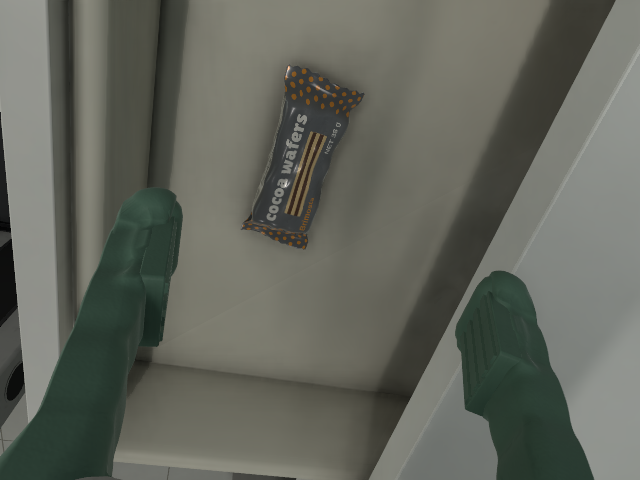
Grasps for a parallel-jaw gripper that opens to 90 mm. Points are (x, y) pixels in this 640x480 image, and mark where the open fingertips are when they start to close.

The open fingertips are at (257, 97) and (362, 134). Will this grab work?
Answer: Yes

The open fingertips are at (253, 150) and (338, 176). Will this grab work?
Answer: Yes

